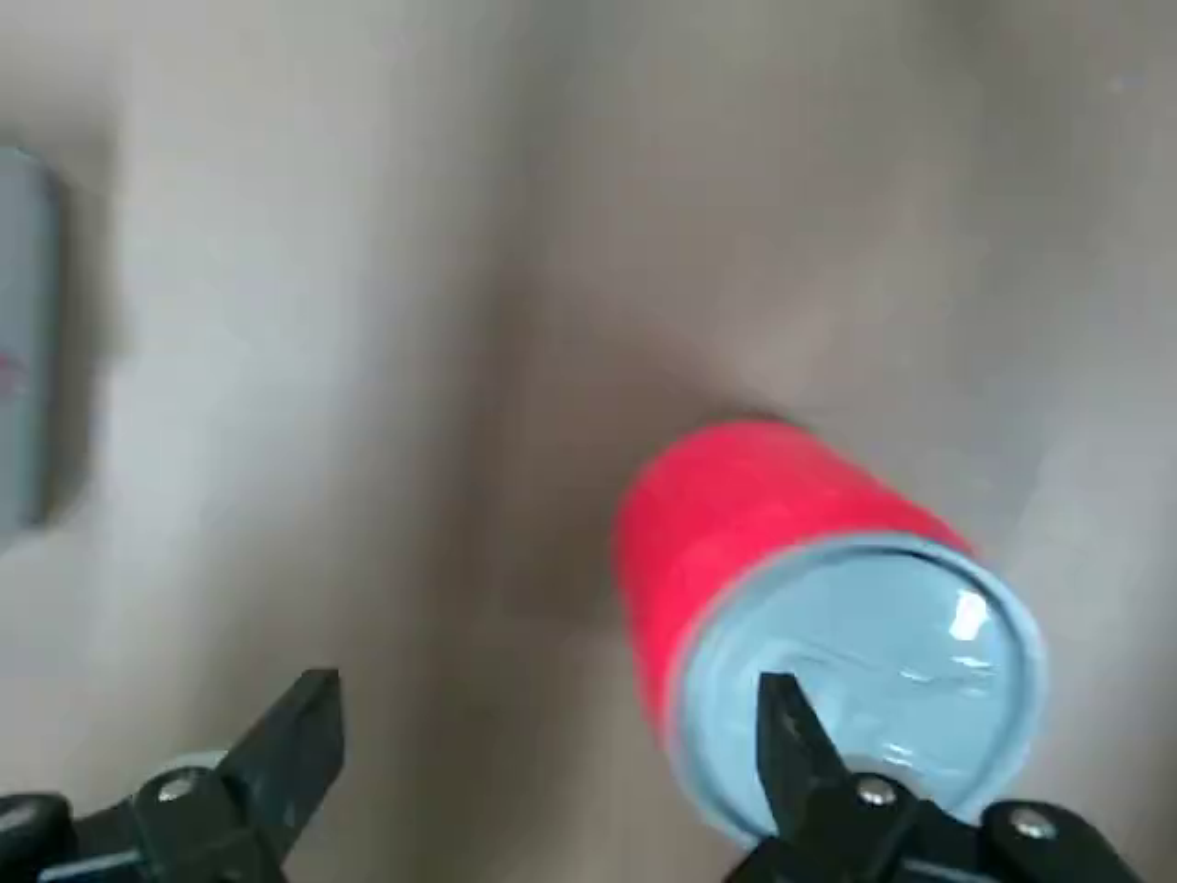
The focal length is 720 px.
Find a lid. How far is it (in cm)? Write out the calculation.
Pixel: (913, 652)
Edges: (679, 698), (1044, 666)
Span in the image = √((1044 − 679)² + (698 − 666)²) = 366 px
True span ≈ 16.1 cm
Distance from the camera = focal length × true span ÷ span in the image = 720 × 16.1 ÷ 366 = 31.7 cm
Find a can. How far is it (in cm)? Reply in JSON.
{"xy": [765, 552], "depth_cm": 31.1}
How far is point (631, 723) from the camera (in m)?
0.551
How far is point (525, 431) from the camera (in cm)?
49.4
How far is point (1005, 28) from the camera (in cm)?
45.0
